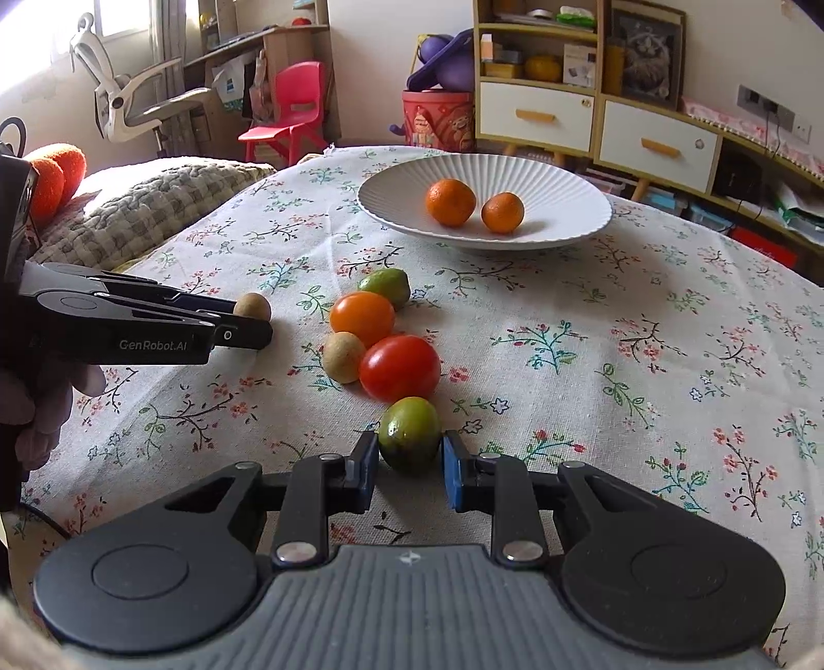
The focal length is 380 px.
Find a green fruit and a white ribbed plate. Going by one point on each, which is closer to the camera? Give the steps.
Green fruit: pixel (410, 424), depth ~ 13.5 cm
White ribbed plate: pixel (565, 207), depth ~ 29.5 cm
Compare the depths: 13.5 < 29.5
Closer: green fruit
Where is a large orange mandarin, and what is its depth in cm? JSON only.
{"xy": [450, 201], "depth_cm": 28.9}
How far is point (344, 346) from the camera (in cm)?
18.9
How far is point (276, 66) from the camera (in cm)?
122.6
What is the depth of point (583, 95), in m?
0.836
